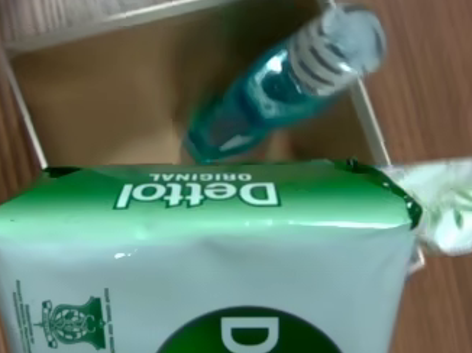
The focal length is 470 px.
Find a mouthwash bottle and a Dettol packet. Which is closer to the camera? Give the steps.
Mouthwash bottle: pixel (261, 93), depth ≈ 22.2 cm
Dettol packet: pixel (188, 266), depth ≈ 5.7 cm
Depths: 5.7 < 22.2
Answer: Dettol packet
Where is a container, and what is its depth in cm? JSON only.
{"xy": [118, 93], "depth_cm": 33.5}
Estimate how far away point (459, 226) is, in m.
0.168
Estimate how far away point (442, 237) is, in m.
0.167
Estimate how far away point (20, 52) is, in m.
0.227
